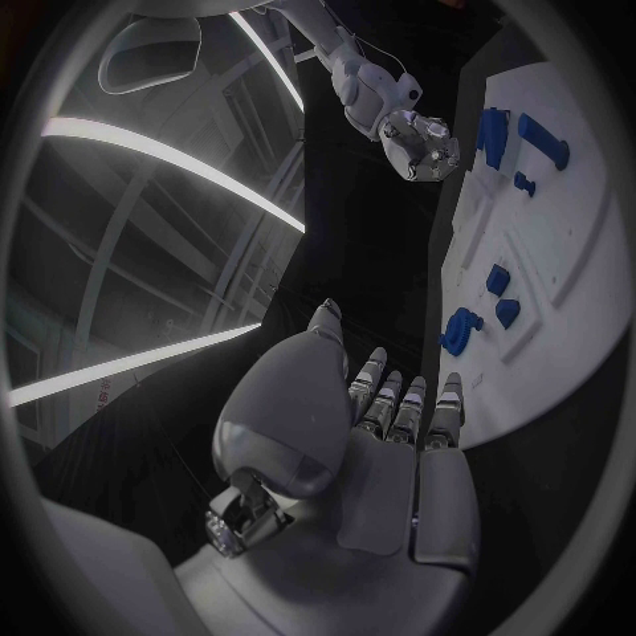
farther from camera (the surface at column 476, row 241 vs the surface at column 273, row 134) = surface at column 273, row 134
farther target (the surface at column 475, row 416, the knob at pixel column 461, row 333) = knob at pixel column 461, row 333
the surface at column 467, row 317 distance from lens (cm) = 17
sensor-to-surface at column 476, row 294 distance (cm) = 17
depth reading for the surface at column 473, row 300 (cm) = 17
